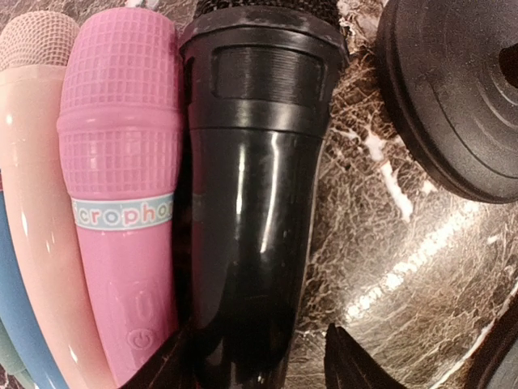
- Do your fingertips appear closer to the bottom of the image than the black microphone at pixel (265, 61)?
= Yes
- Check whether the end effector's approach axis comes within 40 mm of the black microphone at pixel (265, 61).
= No
